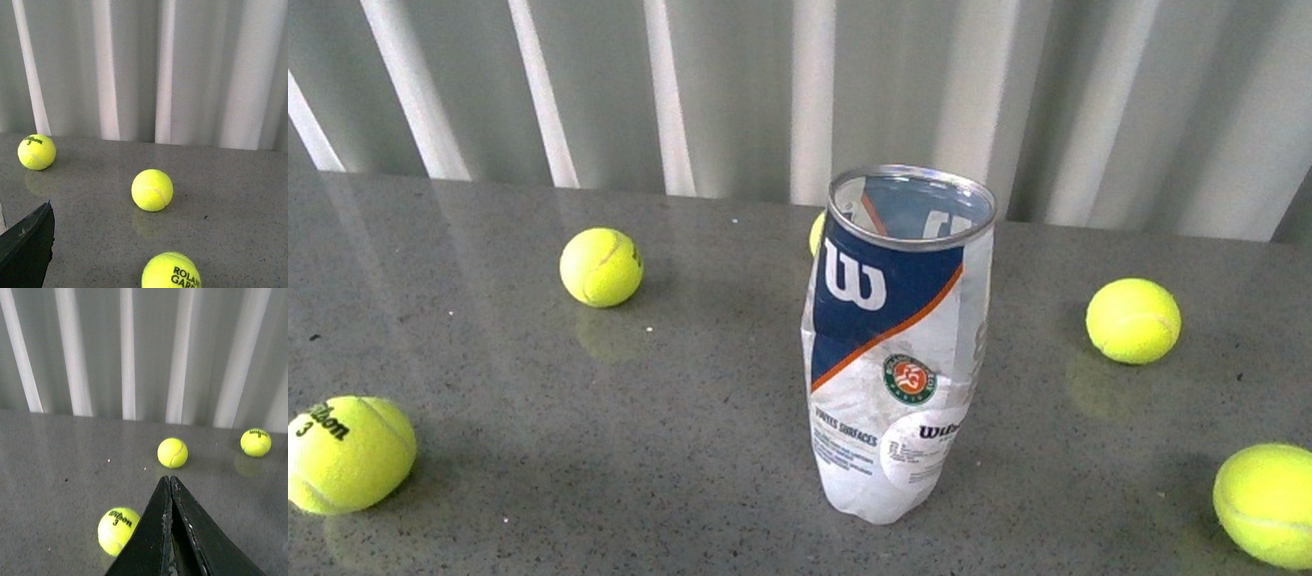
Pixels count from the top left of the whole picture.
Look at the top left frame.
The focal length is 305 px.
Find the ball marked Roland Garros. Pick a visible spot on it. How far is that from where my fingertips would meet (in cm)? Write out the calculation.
Where the fingertips would meet: at (175, 213), depth ~ 10.0 cm
Ball marked Roland Garros: at (171, 283), depth ~ 31.0 cm
Forward = object depth - fingertip depth = 31.0 - 10.0 = 21.0 cm
Right of the fingertips ~ 1.3 cm
Down from the fingertips ~ 11.9 cm
Total distance = sqrt(forward**2 + right**2 + down**2) = sqrt(21.0**2 + 1.3**2 + 11.9**2) = 24.2 cm
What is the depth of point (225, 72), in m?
0.631
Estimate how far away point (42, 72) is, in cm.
62.5
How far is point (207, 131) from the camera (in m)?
0.714
